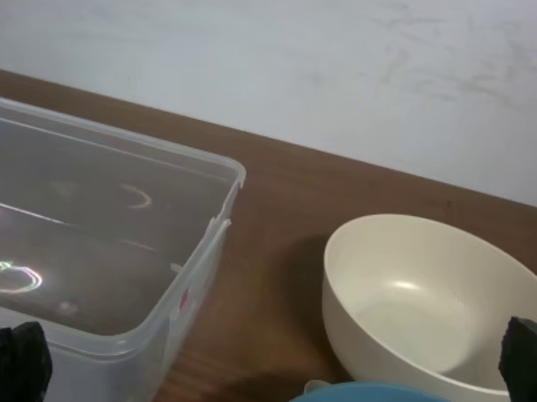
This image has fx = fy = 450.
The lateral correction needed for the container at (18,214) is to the left.
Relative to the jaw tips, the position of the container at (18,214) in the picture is higher.
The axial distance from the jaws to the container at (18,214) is 0.273 m.
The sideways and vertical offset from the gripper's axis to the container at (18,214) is 0.219 m left and 0.117 m down.
